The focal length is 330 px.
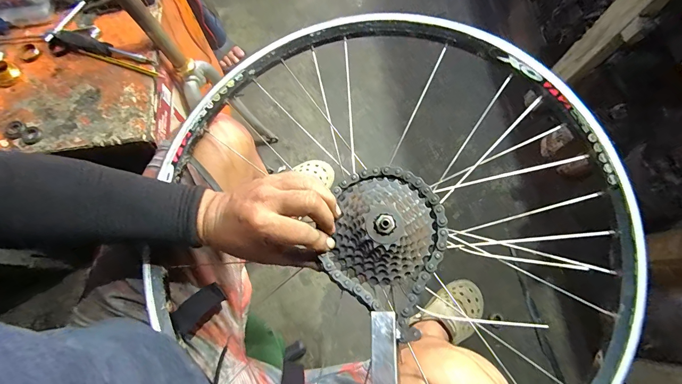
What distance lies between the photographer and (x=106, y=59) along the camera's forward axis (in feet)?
1.923

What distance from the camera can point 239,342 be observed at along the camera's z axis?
49.0 cm

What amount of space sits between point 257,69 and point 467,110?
2.745ft

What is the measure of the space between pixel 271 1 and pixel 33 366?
1.450 m

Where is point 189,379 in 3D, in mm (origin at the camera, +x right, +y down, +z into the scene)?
(-152, 188, 336)

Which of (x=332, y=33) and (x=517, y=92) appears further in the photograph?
(x=517, y=92)

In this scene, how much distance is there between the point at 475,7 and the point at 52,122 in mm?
1387

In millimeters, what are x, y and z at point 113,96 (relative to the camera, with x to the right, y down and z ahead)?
(-387, -163, 569)

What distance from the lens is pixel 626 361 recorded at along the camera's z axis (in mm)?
341

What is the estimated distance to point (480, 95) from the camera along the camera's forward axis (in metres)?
1.061

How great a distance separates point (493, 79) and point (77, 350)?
3.670 ft

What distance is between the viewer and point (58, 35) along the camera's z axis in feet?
1.905

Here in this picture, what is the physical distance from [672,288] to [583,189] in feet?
1.000

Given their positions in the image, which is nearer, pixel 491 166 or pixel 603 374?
pixel 603 374

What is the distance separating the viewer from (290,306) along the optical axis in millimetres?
908

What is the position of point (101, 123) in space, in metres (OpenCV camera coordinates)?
(-0.391, -0.112, 0.547)

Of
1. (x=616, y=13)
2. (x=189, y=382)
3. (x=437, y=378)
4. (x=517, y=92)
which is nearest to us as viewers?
(x=189, y=382)

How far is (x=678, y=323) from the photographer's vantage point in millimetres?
644

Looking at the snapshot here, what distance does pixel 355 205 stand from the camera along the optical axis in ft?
1.187

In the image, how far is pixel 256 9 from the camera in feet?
4.476

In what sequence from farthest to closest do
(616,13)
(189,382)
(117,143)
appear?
(616,13) > (117,143) > (189,382)

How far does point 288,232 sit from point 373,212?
87mm
